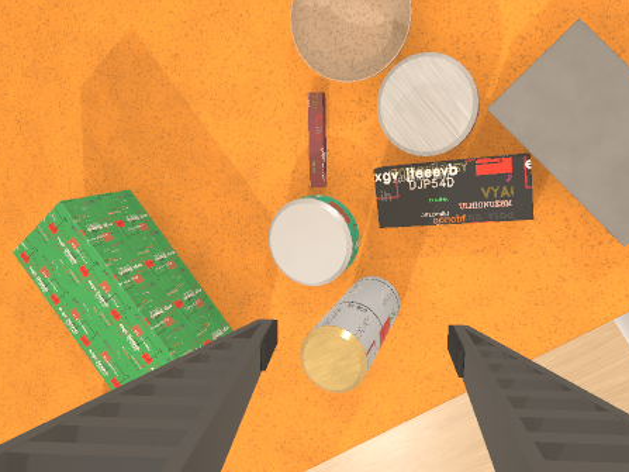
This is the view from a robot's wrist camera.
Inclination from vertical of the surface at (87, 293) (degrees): 90
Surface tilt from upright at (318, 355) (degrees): 90
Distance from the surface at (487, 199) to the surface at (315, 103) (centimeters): 18
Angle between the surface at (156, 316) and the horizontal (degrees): 90
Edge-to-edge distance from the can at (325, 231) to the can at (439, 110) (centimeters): 8
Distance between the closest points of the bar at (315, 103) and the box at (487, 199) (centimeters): 5
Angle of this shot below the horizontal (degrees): 65
